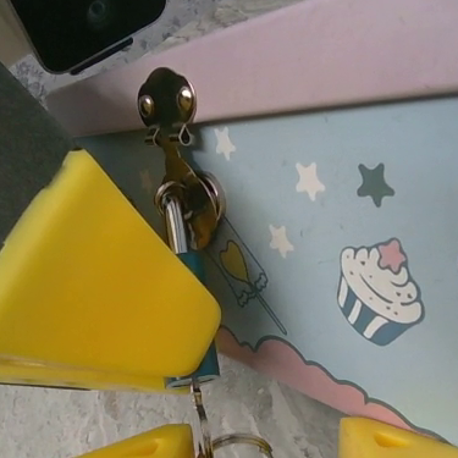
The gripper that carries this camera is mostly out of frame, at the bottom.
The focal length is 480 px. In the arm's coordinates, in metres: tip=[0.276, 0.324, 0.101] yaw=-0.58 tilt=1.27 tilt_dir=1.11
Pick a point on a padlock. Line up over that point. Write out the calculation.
Padlock: at (210, 367)
Spot straight below the gripper: below the image
Offset right in the image ≈ -0.004 m
Offset up in the image ≈ 0.008 m
Image right, in the arm's axes = (cos(yaw), sin(yaw)) = (cos(-0.58), sin(-0.58)) = (0.836, -0.548)
Image up, in the arm's axes = (-sin(yaw), cos(yaw)) = (0.548, 0.836)
Move = offset right · image right + offset up · image up = -0.004 · (0.836, -0.548) + 0.008 · (0.548, 0.836) = (0.001, 0.009) m
Goal = tip + move = (0.276, 0.324) + (0.001, 0.009) = (0.277, 0.333) m
Distance to move = √(0.001² + 0.009²) = 0.009 m
Lined up before the move (within 0.02 m)? 0.009 < 0.02, so yes
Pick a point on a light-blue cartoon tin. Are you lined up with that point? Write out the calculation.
Light-blue cartoon tin: at (454, 214)
Spot straight below the gripper: below the image
Offset right in the image ≈ 0.042 m
Offset up in the image ≈ 0.003 m
Image right, in the arm's axes = (cos(yaw), sin(yaw)) = (cos(-0.58), sin(-0.58)) = (0.836, -0.548)
Image up, in the arm's axes = (-sin(yaw), cos(yaw)) = (0.548, 0.836)
Move = offset right · image right + offset up · image up = 0.042 · (0.836, -0.548) + 0.003 · (0.548, 0.836) = (0.037, -0.021) m
Goal = tip + move = (0.276, 0.324) + (0.037, -0.021) = (0.313, 0.303) m
Distance to move = √(0.037² + (-0.021)²) = 0.043 m
Lined up (within 0.02 m)? 0.043 ≥ 0.02, so no
